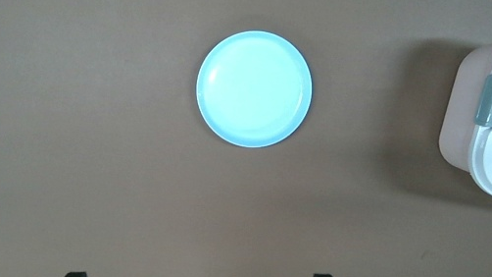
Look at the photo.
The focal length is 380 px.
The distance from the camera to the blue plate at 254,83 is 624 millimeters.
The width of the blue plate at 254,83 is 185 millimeters.
